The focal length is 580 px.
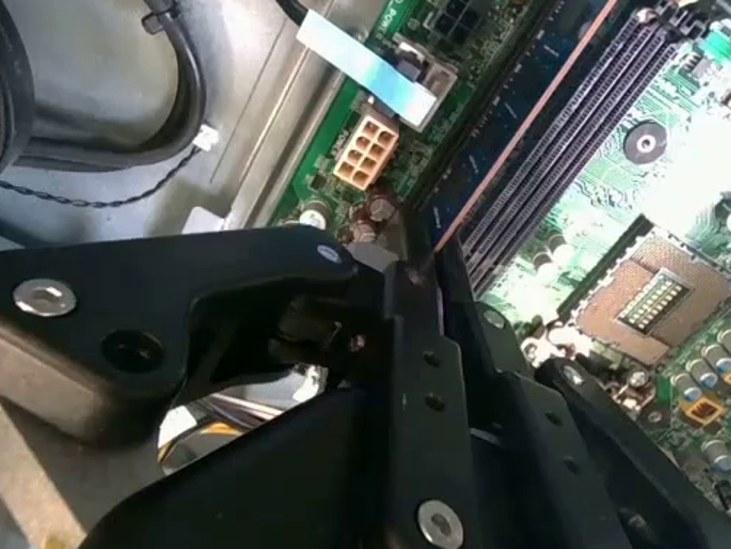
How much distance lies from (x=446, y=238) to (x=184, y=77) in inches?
3.43

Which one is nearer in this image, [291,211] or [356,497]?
[356,497]

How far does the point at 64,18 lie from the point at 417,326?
13.7cm

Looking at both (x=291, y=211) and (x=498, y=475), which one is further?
(x=291, y=211)

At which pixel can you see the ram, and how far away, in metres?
(545, 96), 0.125 metres

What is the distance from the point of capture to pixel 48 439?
0.217 ft

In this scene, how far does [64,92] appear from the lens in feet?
0.567

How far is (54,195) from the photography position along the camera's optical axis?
0.611 feet

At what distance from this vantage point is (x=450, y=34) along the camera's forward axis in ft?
0.439

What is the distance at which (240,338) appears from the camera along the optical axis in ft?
0.322

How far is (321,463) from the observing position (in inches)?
2.94

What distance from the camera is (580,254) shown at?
0.574ft

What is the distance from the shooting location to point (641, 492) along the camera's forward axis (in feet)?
0.299

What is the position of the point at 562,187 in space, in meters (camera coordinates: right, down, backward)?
(0.056, -0.025, -0.159)

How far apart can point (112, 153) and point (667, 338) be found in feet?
0.605

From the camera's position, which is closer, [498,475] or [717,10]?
[498,475]

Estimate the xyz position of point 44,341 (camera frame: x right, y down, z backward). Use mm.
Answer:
(-35, 7, -64)

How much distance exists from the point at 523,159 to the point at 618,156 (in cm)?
2.9
